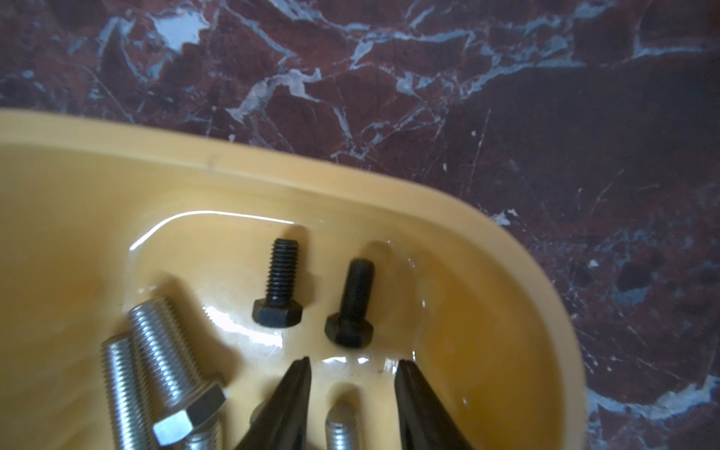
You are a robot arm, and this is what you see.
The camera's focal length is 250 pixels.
[INFO] side offset from the fingertips to the black bolt near (276, 310): Left: 3.0 centimetres
[INFO] TCP to the shallow yellow plastic storage box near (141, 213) along tool axis: 3.0 centimetres
[INFO] Gripper-view vertical move to the silver bolt near (126, 383): Down
[INFO] the shallow yellow plastic storage box lateral position vs fingertips: Left: 8.5 centimetres
[INFO] gripper advance needed to reach the black bolt near (276, 310): 1.2 centimetres
[INFO] gripper-frame vertical shift to the shallow yellow plastic storage box: Up: 4.7 centimetres
[INFO] the black bolt near (276, 310) vertical offset from gripper line, tool frame: Up: 1.7 centimetres
